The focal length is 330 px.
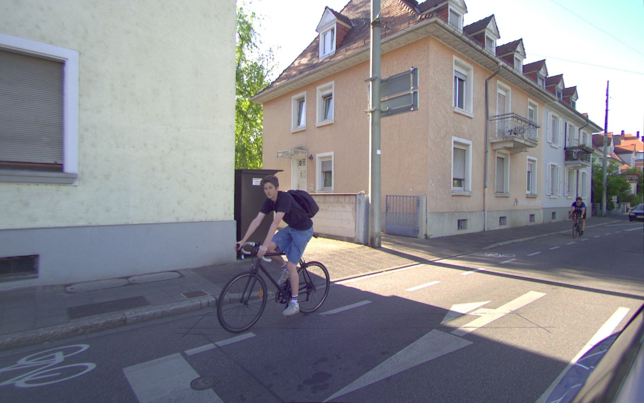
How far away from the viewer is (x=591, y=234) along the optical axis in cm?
1486

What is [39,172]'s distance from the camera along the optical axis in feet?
16.5

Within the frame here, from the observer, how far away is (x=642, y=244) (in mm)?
11587

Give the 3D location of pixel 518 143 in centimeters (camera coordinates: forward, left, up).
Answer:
(1645, -993, 256)

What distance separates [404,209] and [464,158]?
12.6 ft

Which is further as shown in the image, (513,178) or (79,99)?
(513,178)

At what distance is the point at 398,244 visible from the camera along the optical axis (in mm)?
10090

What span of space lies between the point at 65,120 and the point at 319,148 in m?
12.2

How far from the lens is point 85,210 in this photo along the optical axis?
18.1 feet

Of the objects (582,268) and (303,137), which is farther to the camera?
(303,137)

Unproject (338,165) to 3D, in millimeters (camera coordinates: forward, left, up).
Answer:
(15712, -989, 1484)

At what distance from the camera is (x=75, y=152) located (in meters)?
5.43

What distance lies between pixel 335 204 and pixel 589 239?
33.8 feet

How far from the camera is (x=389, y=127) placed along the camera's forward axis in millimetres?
13460

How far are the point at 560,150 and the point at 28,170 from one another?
2715 cm

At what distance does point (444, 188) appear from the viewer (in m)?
12.8

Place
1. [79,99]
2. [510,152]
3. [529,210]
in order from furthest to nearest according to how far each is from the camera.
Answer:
1. [529,210]
2. [510,152]
3. [79,99]

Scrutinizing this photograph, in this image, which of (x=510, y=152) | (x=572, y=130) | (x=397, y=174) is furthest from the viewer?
(x=572, y=130)

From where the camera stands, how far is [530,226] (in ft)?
56.0

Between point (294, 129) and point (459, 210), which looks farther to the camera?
point (294, 129)

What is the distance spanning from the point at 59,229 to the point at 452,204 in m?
12.4

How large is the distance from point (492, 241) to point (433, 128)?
432 cm

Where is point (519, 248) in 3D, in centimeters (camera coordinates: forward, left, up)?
(1053, -638, -153)
